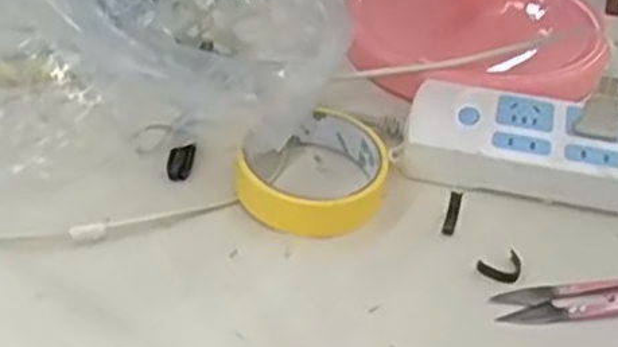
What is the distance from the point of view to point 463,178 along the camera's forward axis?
515 millimetres

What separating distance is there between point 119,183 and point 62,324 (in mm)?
106

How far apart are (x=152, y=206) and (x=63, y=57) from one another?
0.100 meters

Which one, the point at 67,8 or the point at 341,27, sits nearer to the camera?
the point at 67,8

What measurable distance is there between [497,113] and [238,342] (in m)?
0.221

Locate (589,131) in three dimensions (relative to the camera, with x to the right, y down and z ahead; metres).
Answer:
(0.166, -0.025, 0.517)

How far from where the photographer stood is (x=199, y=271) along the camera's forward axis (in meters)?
0.456

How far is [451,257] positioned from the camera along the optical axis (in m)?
0.476

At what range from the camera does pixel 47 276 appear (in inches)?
17.44

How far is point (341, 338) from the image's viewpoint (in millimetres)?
430

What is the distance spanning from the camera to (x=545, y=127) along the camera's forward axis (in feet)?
1.740

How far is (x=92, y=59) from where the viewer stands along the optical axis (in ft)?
1.423

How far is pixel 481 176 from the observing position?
51.1 cm

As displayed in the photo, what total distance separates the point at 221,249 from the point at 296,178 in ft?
0.275

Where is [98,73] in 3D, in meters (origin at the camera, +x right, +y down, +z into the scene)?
(-0.105, -0.050, 0.436)

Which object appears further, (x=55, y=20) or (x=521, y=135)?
(x=521, y=135)

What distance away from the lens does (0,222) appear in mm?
473

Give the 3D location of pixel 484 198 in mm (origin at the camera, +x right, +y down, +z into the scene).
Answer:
(103, 15, 510)

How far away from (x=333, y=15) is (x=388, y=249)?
14.5cm

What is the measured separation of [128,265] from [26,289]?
0.169ft

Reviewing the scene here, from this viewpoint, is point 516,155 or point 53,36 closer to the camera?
point 53,36
